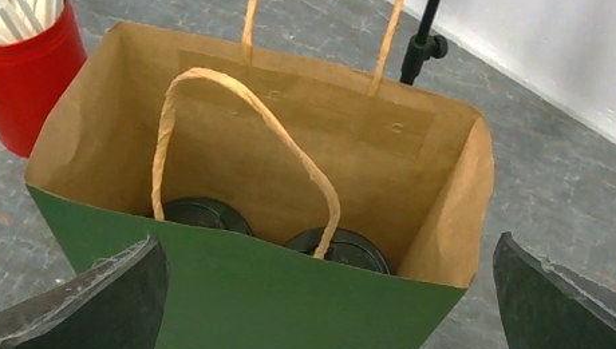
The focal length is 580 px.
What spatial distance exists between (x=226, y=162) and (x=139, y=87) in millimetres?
84

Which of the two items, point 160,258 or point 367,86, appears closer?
point 160,258

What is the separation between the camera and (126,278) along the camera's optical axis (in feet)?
0.40

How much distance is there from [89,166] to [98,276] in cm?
21.9

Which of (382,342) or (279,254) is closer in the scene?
(279,254)

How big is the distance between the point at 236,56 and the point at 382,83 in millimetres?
83

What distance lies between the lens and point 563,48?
685 mm

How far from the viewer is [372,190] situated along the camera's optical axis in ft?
1.30

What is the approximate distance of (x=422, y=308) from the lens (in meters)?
0.28

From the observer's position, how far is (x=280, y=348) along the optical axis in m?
0.38

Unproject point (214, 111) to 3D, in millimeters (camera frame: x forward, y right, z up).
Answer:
(368, -58, 39)

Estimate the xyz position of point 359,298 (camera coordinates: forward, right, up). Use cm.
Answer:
(28.6, 2.6, -6.2)

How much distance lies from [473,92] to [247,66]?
17.66 inches

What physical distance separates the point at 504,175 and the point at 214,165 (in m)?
0.36

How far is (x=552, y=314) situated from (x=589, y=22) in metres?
0.64

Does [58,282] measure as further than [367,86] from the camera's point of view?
Yes

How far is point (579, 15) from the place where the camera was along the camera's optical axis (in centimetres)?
64.8

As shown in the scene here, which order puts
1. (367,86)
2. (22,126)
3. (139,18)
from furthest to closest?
(139,18)
(22,126)
(367,86)

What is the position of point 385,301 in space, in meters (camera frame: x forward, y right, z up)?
(0.285, 0.038, -0.063)

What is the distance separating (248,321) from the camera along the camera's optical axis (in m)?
0.35

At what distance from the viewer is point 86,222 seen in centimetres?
28.0

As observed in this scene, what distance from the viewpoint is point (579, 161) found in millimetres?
661

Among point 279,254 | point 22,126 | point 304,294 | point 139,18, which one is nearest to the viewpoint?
point 279,254
